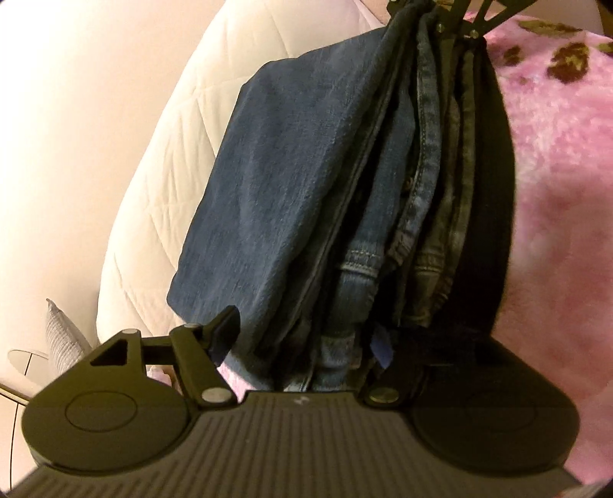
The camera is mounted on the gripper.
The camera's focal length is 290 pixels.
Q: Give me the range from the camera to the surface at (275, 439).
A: 5.1 cm
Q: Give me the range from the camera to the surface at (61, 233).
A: 36.1 cm
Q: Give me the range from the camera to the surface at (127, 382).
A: 6.2 cm
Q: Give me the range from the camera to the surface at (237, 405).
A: 6.3 cm
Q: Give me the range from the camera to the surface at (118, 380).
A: 6.2 cm
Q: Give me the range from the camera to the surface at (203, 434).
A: 5.0 cm
